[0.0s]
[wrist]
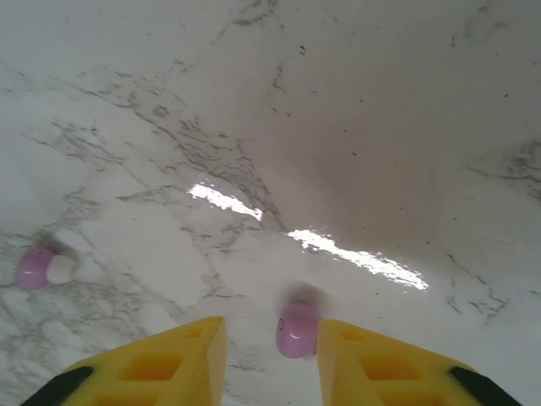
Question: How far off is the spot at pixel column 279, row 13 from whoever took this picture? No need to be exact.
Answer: Around 9 centimetres

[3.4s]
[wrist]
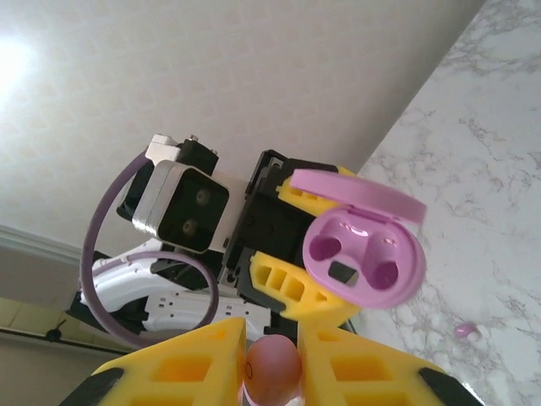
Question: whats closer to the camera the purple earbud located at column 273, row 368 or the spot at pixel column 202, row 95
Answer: The purple earbud located at column 273, row 368

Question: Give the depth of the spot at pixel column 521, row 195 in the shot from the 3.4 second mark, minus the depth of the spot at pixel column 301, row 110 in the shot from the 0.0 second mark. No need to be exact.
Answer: 32 centimetres

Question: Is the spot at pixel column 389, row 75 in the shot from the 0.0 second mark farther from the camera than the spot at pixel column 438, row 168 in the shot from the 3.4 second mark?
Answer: Nope

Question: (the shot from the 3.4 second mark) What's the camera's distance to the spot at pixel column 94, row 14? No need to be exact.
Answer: Around 54 centimetres

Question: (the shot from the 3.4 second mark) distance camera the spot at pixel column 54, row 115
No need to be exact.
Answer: Around 61 centimetres

